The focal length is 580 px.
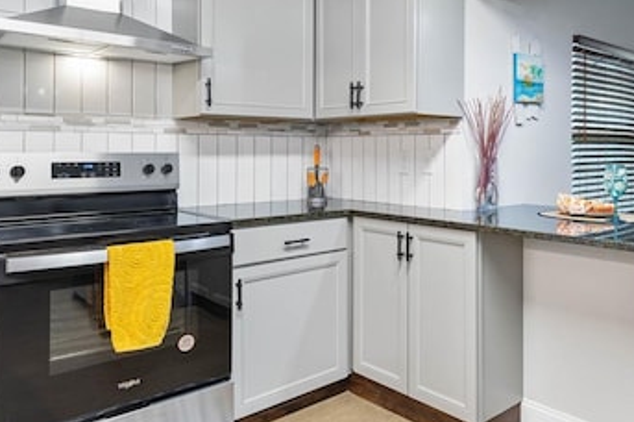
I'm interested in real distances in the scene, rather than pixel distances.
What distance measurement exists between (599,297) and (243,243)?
151 centimetres

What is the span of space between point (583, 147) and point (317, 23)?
1835mm

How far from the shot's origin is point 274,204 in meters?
3.26

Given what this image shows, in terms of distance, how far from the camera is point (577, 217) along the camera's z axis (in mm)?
2318

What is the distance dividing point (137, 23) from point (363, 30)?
1028mm

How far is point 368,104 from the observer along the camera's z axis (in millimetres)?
2883

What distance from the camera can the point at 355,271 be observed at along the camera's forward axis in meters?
2.97

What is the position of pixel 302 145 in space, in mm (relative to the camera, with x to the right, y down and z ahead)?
(-75, -403, 3579)

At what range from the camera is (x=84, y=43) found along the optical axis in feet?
8.23

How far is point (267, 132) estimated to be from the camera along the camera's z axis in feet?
11.2

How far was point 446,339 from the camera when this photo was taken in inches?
99.0

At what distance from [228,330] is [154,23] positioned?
154 cm

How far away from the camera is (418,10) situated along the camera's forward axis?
2577mm

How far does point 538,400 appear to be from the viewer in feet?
8.35

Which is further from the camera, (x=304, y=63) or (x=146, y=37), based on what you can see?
(x=304, y=63)

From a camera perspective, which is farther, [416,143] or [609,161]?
[609,161]

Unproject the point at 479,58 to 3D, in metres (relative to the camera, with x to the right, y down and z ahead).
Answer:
(0.82, -0.77, 2.78)

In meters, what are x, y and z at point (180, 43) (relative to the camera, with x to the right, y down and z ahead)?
(-0.57, -0.73, 2.58)

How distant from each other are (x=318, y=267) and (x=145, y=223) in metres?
0.81

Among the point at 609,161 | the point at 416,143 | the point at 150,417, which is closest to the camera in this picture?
the point at 150,417

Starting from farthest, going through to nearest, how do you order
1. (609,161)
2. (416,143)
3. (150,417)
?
(609,161) > (416,143) > (150,417)

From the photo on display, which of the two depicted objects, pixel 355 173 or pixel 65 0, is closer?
pixel 65 0

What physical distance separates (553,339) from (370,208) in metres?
1.08
